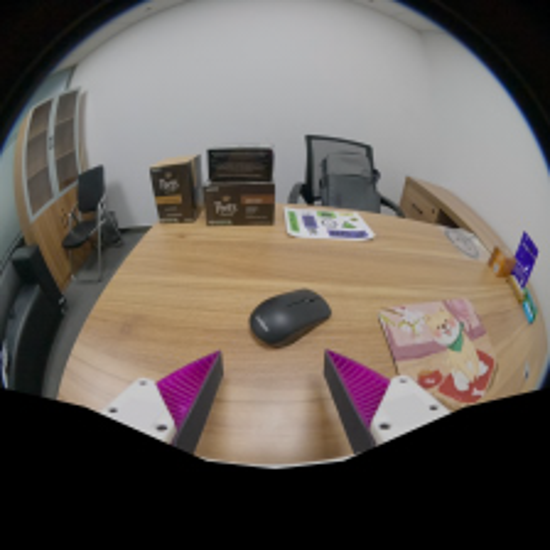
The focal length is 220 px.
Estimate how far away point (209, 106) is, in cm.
114.6
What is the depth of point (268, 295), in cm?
30.9
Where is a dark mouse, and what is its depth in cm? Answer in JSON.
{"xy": [278, 322], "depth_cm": 23.9}
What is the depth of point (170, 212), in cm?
44.0
